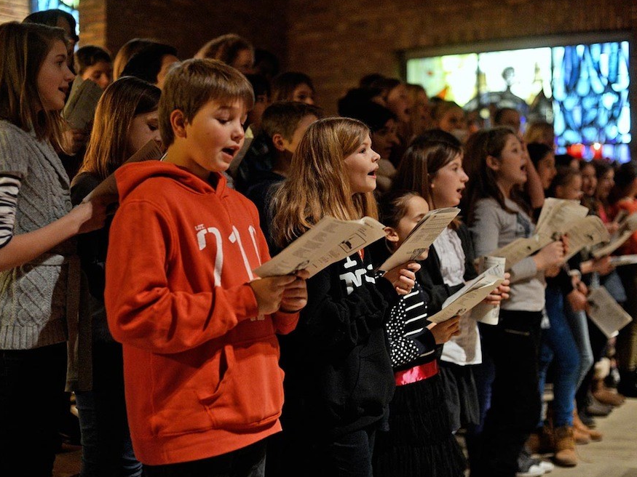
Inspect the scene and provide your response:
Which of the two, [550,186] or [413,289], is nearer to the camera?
[413,289]

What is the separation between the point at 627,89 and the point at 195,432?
28.5 feet

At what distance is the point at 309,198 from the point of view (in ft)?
8.41

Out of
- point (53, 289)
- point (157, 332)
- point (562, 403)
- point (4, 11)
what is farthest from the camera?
point (4, 11)

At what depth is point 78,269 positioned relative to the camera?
2358 millimetres

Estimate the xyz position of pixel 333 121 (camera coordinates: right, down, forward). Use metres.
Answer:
(0.05, -0.37, 2.67)

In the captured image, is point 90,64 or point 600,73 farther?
point 600,73

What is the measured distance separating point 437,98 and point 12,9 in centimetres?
371

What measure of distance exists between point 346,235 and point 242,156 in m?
1.79

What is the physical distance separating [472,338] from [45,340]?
1869mm

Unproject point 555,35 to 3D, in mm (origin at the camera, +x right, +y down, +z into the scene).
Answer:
(2649, -2270, 9628)

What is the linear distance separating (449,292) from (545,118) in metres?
6.85

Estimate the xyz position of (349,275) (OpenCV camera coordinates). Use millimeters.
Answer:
(93, 112, 2560)

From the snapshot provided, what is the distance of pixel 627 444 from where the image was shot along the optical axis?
4936 mm

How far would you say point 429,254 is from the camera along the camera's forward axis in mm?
3310

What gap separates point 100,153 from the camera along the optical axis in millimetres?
2530

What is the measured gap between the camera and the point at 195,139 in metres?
1.95

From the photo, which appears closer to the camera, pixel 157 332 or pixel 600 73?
pixel 157 332

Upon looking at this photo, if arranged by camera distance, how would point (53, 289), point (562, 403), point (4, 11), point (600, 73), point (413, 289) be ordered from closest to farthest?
1. point (53, 289)
2. point (413, 289)
3. point (562, 403)
4. point (4, 11)
5. point (600, 73)

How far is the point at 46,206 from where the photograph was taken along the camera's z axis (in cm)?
228

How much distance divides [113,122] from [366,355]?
1.01m

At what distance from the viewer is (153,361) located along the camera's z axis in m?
1.86

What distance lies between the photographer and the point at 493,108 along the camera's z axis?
32.6ft
